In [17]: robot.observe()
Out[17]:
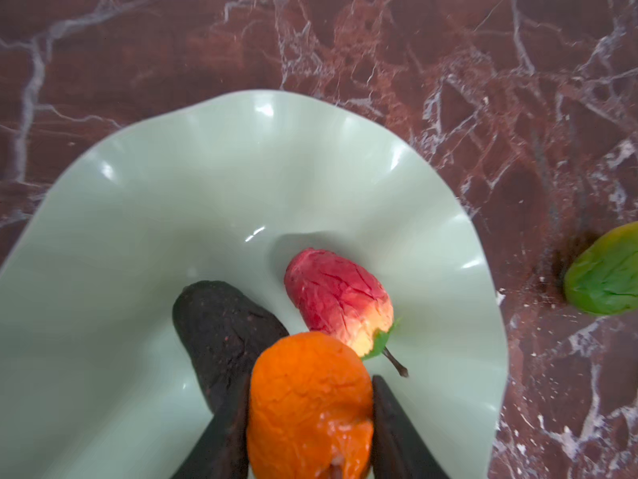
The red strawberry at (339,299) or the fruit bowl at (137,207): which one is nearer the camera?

fruit bowl

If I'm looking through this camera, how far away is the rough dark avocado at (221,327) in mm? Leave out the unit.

125

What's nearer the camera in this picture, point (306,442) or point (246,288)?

point (306,442)

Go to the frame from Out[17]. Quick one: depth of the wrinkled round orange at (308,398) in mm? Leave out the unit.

76

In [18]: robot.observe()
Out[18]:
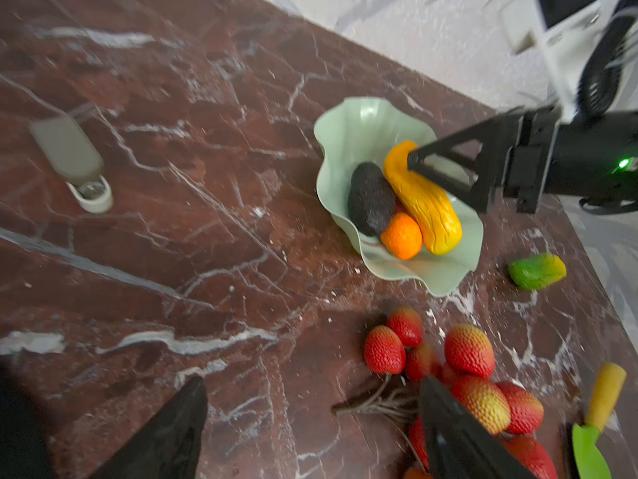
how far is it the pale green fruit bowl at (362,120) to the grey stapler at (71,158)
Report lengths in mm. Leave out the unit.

280

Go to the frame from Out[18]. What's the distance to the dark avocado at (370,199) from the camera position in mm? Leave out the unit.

289

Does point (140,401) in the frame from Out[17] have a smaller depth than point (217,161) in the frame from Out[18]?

yes

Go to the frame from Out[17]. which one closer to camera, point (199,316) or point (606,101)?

point (199,316)

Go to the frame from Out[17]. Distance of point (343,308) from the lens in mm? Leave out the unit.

140

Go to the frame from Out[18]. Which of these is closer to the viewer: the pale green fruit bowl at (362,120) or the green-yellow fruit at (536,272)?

pale green fruit bowl

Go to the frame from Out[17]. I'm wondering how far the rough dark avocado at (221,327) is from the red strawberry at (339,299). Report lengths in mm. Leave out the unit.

60

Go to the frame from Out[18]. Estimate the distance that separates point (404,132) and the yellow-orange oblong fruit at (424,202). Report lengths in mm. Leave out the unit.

122

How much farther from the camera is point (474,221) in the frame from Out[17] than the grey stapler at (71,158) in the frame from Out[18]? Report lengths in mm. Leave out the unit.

52

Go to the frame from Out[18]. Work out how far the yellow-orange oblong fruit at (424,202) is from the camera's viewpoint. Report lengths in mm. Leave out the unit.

281

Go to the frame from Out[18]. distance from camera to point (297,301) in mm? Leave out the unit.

256

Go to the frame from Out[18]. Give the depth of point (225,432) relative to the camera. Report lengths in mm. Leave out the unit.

194

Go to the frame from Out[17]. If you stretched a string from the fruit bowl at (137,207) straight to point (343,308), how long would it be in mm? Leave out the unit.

107

